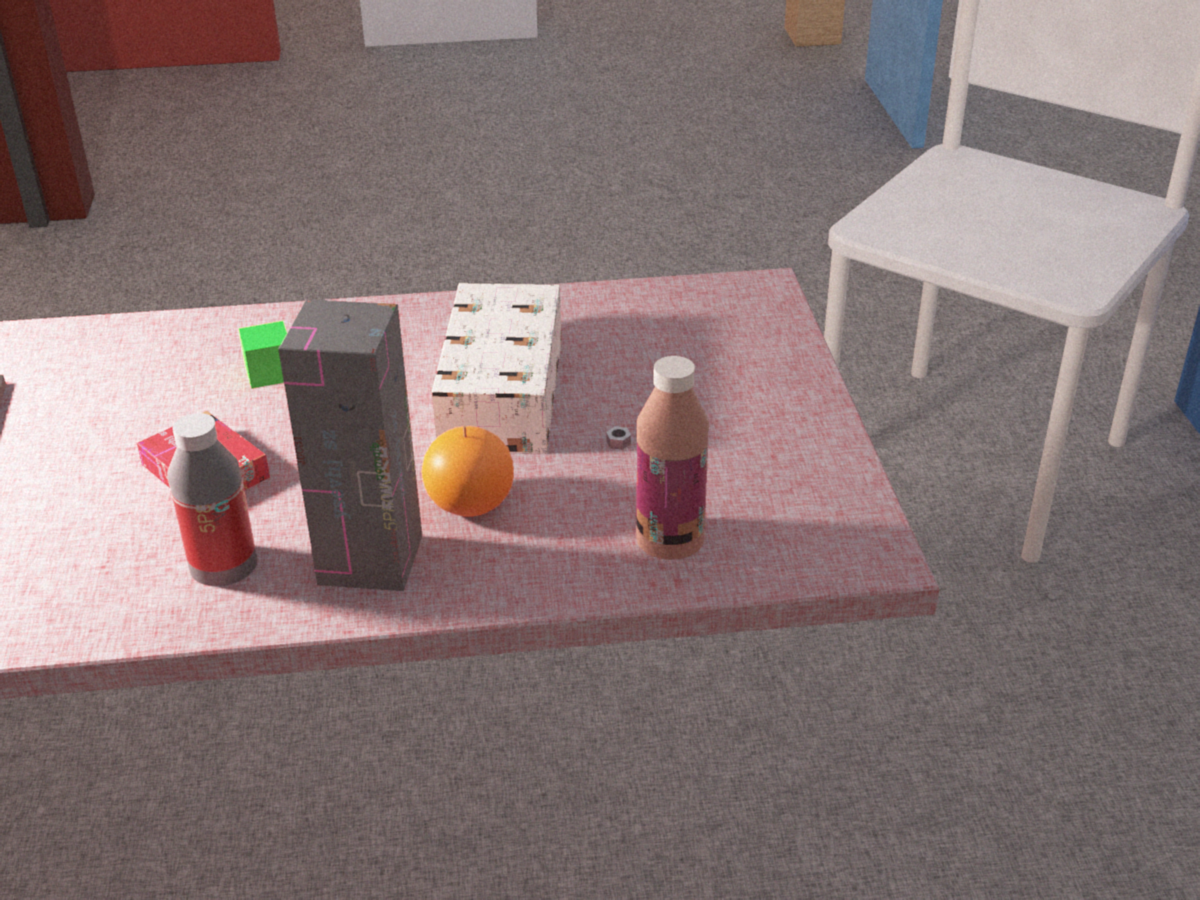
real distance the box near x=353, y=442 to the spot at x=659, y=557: 0.26m
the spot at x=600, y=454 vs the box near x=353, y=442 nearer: the box near x=353, y=442
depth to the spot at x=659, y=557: 1.16m
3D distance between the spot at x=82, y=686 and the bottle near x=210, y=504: 0.16m
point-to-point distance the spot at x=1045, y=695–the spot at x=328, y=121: 2.42m
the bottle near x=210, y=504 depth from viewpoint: 1.09m
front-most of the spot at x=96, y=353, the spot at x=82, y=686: the spot at x=82, y=686
